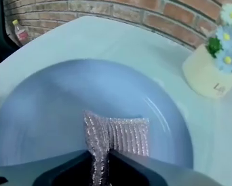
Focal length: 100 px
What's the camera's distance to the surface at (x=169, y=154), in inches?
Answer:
roughly 4.2 in
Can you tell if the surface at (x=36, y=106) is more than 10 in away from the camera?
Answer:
no
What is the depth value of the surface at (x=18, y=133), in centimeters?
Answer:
roughly 9.6 cm
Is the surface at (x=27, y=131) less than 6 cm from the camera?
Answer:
no
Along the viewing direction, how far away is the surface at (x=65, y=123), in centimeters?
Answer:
roughly 12.1 cm
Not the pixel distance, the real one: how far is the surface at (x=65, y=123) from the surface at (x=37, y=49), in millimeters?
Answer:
roughly 233 mm
